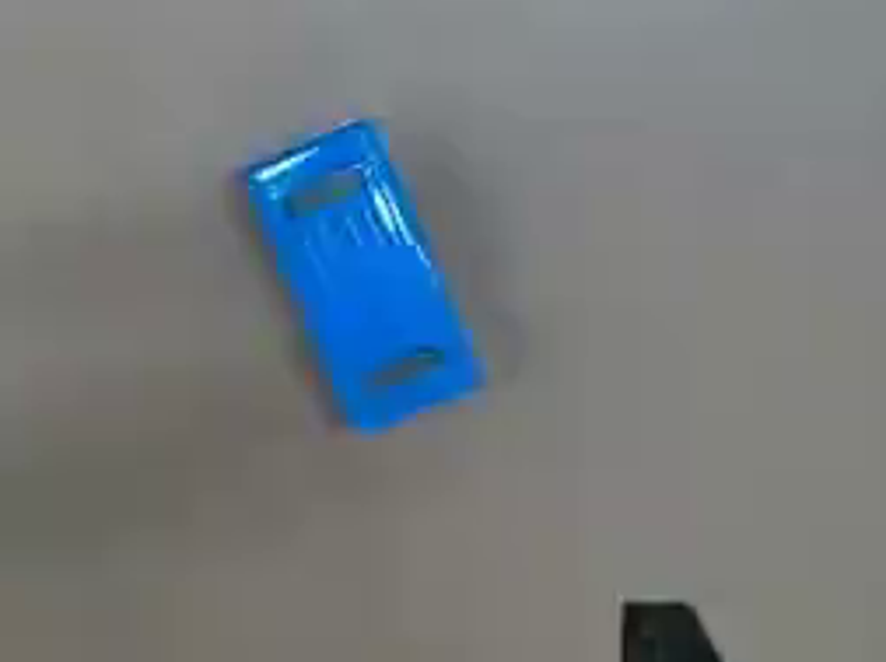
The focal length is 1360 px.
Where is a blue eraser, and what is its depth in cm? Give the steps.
Location: (341, 222)
Edges: (305, 144), (420, 411)
Span in pixels = sqrt((420 - 305)**2 + (411 - 144)**2) = 291 px
True span ~ 10.7 cm
Depth = focal length * true span / span in pixels = 1360 * 10.7 / 291 = 50.0 cm
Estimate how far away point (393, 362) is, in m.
0.49
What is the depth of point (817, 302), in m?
0.52
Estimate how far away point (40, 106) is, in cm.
52.9
